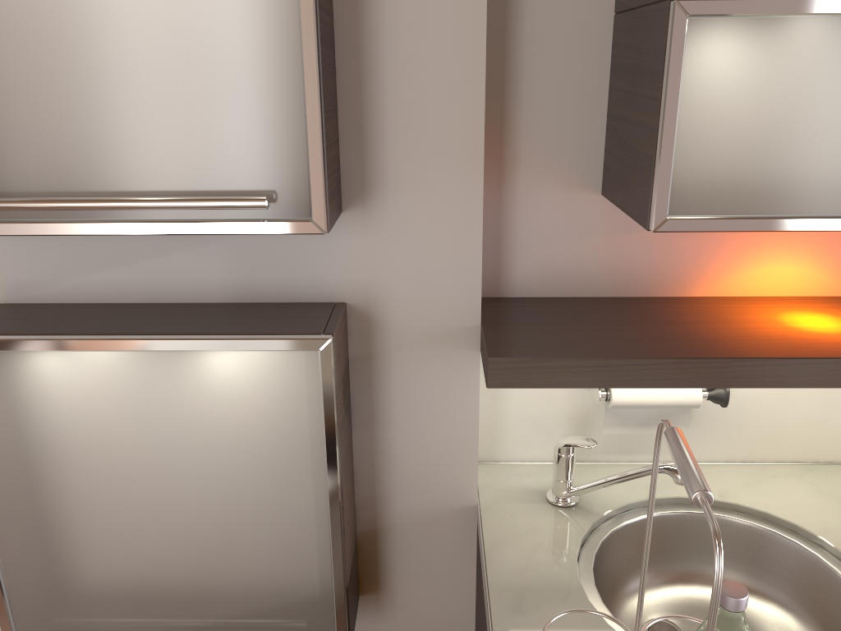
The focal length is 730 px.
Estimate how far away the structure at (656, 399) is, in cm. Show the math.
Edges: (597, 397), (729, 397)
True span: about 24.9 cm
Span in pixels = 729 - 597 = 132 px
Depth = focal length * true span / span in pixels = 730 * 24.9 / 132 = 137.7 cm
